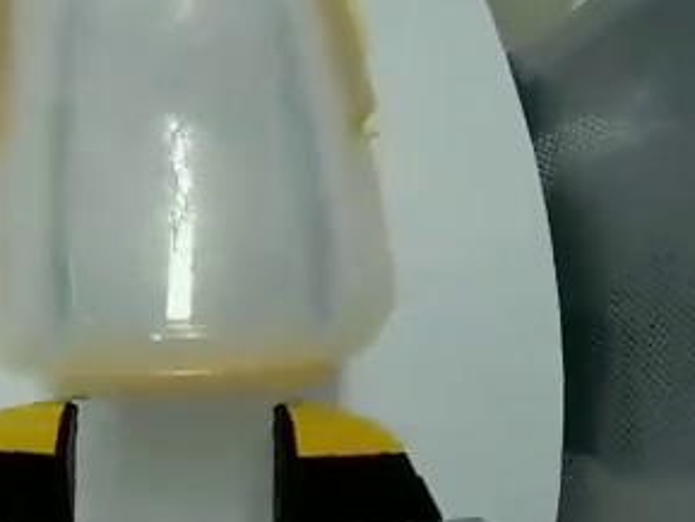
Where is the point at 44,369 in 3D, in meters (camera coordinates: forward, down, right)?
(0.163, 0.045, -0.108)

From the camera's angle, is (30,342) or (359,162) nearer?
(30,342)

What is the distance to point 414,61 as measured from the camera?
0.774 feet

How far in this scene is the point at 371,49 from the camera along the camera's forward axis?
9.09 inches

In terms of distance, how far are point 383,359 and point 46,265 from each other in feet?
0.449

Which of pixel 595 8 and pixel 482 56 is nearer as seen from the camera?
pixel 595 8

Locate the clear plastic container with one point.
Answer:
(176, 143)

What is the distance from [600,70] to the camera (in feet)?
0.740

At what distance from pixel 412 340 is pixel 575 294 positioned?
0.120 meters

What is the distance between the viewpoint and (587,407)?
26.5 centimetres

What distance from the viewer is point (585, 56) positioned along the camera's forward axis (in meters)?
0.227

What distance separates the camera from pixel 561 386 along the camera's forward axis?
8.95 inches

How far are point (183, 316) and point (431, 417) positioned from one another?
111 millimetres

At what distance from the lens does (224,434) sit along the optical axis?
0.598 feet

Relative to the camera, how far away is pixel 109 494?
0.165 meters

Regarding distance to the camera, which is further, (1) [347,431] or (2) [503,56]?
(2) [503,56]

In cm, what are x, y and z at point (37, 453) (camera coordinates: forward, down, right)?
(7.6, 3.8, -5.3)

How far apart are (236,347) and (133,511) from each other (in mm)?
77
